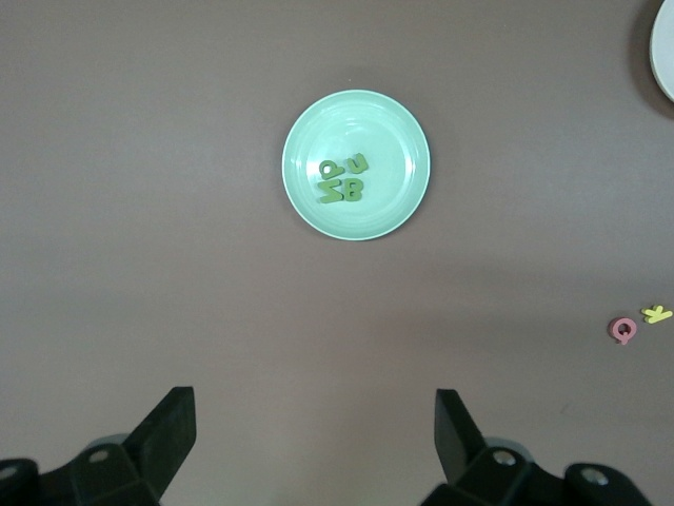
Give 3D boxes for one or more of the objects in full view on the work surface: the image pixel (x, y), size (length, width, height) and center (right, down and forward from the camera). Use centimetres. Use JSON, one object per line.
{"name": "mint green plate", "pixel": [356, 162], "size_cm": [19.5, 19.5, 2.1], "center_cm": [2.5, -11.9, 56.5]}

